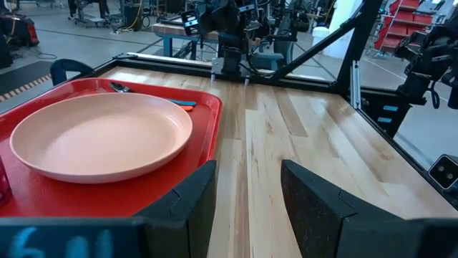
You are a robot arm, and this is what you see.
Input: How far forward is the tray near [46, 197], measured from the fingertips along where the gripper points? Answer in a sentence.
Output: The tray is 135 mm ahead.
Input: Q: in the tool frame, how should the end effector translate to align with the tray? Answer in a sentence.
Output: Slide 232 mm to the left and 114 mm down.
